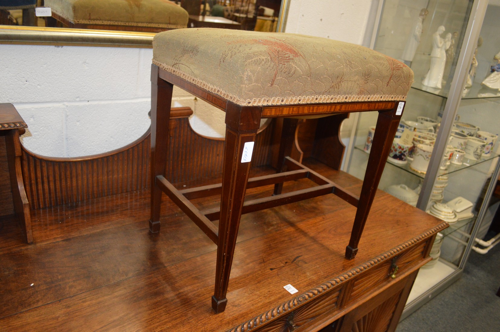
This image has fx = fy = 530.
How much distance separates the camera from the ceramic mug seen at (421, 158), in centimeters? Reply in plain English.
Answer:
In camera coordinates, the ceramic mug seen at (421, 158) has a depth of 186.0 centimeters.
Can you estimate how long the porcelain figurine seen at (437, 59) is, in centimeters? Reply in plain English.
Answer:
Measured along its longest side, the porcelain figurine seen at (437, 59) is about 21.1 centimeters.
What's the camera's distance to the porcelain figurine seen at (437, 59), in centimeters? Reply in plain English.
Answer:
The porcelain figurine seen at (437, 59) sits 180.5 centimeters from the camera.
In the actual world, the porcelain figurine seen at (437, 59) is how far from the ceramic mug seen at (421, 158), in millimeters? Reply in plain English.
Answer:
Measured point to point, the porcelain figurine seen at (437, 59) and the ceramic mug seen at (421, 158) are 342 millimeters apart.
